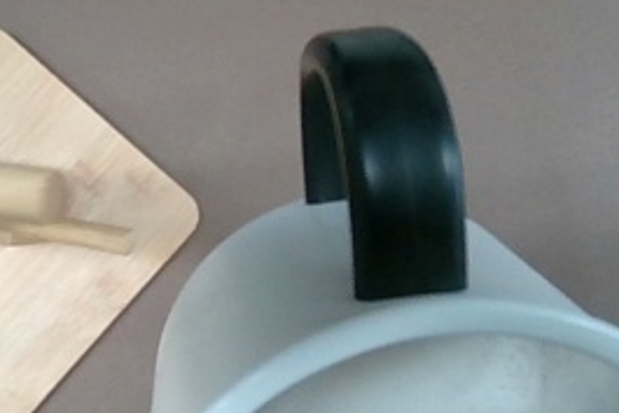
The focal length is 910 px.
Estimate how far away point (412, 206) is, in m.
0.121
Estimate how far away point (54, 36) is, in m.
0.499
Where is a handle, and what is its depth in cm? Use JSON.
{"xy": [379, 145], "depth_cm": 12.2}
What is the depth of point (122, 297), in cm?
47.8
